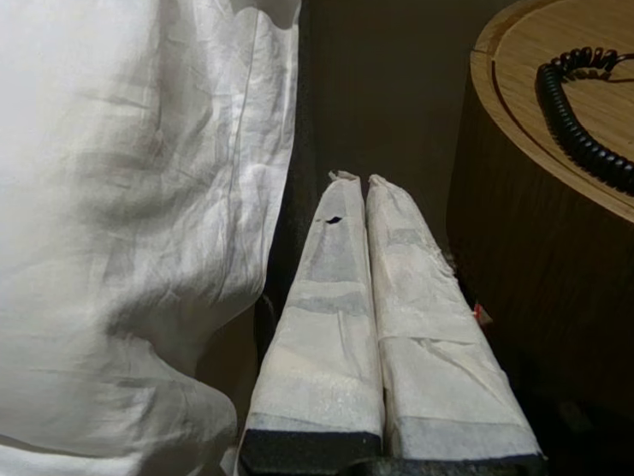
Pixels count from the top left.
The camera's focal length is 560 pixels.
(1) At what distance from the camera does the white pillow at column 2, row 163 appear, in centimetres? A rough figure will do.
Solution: From the lens, the white pillow at column 2, row 163 is about 25 cm away.
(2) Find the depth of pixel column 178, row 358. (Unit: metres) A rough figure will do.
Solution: From the viewpoint of this photo, pixel column 178, row 358 is 0.30 m away.
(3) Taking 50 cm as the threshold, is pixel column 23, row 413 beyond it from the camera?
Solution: Nope
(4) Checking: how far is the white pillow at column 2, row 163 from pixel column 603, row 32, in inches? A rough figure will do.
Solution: The white pillow at column 2, row 163 and pixel column 603, row 32 sit about 18 in from each other.
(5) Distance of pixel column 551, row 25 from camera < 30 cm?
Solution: Nope
